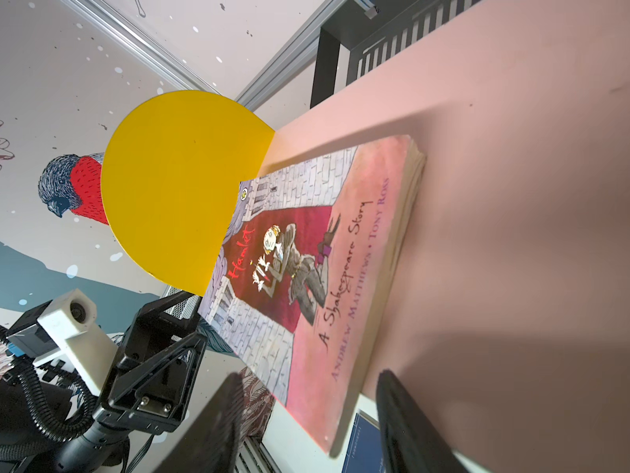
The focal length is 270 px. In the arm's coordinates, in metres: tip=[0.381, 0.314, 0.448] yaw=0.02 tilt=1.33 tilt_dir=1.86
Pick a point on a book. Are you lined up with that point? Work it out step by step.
Book: at (295, 298)
Spot straight below the gripper: (343, 394)
Error right in the picture ≈ -0.026 m
Error up in the picture ≈ 0.049 m
Picture right, in the arm's axes = (cos(yaw), sin(yaw)) = (cos(0.02), sin(0.02)) = (1.000, 0.020)
Picture up, in the arm's axes = (-sin(yaw), cos(yaw)) = (-0.020, 1.000)
Move = error right × picture right + error up × picture up = -0.026 × (1.000, 0.020) + 0.049 × (-0.020, 1.000) = (-0.027, 0.048) m
New position = tip + move = (0.381, 0.314) + (-0.027, 0.048) = (0.354, 0.362) m
Length of the move = √((-0.027)² + 0.048²) = 0.055 m
Lined up (within 0.02 m)? 0.055 ≥ 0.02, so no
